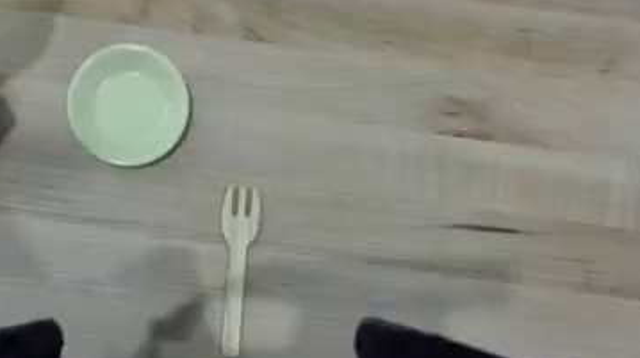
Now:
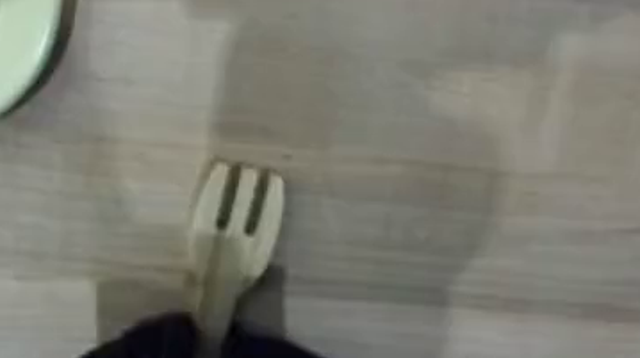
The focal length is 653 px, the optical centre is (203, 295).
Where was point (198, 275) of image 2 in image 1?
[233, 233]
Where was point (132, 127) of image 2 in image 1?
[208, 169]
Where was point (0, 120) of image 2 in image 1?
[153, 164]
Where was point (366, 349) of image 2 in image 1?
[313, 281]
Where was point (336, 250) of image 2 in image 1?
[296, 229]
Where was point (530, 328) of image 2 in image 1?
[393, 274]
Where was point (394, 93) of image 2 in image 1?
[319, 160]
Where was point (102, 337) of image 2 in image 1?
[185, 267]
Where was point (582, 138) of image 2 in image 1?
[402, 183]
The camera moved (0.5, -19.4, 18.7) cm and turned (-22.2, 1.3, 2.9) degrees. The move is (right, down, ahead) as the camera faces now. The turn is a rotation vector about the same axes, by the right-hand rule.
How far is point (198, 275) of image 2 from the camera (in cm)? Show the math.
Match in image 1: (233, 233)
Lens distortion: small
With the camera's turn undone = (233, 233) rotated by (22.2, -1.3, -2.9) degrees = (210, -48)
Shift in y = -48 − 275 = -323 px
Pixels from centre = -48 − 295 = -343 px
Depth = (focal length × move down − pixels from centre × move ahead) ÷ shift = (653 × (-19.4) − (-343) × 18.7) ÷ (-323) = (-12668.2 − (-6414.1)) ÷ (-323) = -6254.1 ÷ (-323) = 19.4 cm
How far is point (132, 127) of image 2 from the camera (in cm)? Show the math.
Match in image 1: (208, 169)
Lens distortion: small
With the camera's turn undone = (208, 169) rotated by (22.2, -1.3, -2.9) degrees = (178, -131)
Shift in y = -131 − 127 = -258 px
Pixels from centre = -131 − 295 = -426 px
Depth = (focal length × move down − pixels from centre × move ahead) ÷ shift = (653 × (-19.4) − (-426) × 18.7) ÷ (-258) = (-12668.2 − (-7966.2)) ÷ (-258) = -4702 ÷ (-258) = 18.2 cm
